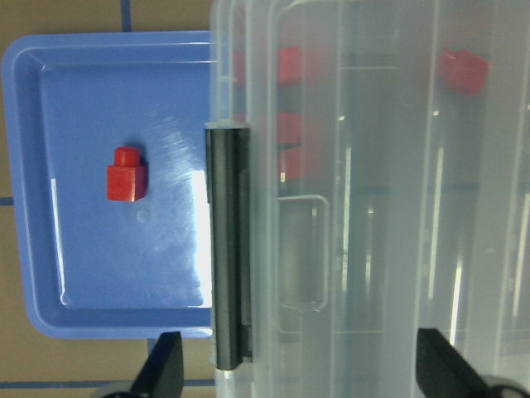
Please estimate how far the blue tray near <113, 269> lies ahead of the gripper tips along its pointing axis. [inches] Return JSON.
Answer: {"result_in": 11.2}
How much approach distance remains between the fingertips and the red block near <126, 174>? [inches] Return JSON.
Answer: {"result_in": 9.8}
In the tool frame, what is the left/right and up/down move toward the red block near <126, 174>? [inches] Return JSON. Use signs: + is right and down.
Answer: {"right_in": -6.4, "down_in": -2.2}
